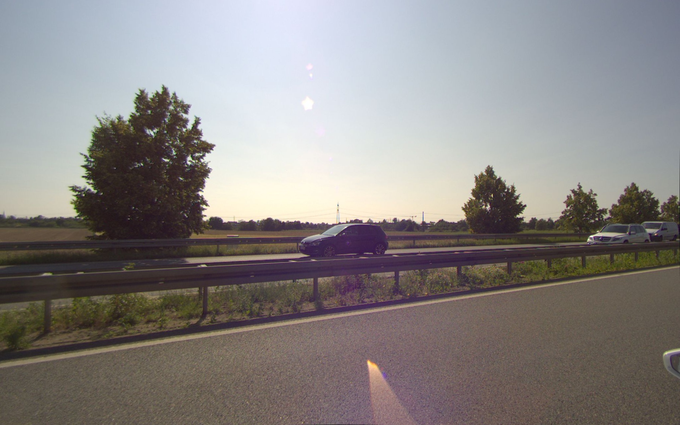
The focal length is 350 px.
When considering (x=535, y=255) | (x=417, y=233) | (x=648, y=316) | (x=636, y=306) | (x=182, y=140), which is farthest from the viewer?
(x=417, y=233)

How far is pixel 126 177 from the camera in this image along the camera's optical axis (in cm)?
1623

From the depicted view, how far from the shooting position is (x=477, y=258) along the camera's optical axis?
856 cm

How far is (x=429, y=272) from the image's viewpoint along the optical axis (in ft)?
28.9

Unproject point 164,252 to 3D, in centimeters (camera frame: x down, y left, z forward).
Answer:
(152, 745, 1462)

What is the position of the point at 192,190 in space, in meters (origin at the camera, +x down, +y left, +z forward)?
(-1.22, 7.86, 18.24)

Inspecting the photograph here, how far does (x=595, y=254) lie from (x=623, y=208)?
43.3 metres

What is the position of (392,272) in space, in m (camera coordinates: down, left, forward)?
(1.38, -1.26, 8.78)

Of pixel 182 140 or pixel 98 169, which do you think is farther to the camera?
pixel 182 140

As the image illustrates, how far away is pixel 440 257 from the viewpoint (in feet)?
26.3

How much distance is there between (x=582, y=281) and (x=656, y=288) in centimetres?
134

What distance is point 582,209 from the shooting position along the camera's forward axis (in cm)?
4120

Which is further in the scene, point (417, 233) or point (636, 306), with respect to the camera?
point (417, 233)

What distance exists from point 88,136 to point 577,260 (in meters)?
21.3

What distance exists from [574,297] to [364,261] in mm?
4057

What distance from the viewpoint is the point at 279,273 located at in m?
5.97

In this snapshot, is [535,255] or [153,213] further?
[153,213]

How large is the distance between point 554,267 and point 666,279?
2469mm

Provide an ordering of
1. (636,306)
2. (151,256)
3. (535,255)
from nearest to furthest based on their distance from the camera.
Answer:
(636,306) < (535,255) < (151,256)

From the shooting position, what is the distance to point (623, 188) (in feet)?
158

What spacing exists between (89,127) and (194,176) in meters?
5.29

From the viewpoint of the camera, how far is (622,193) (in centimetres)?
4806

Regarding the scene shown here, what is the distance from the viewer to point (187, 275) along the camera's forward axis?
5.30m
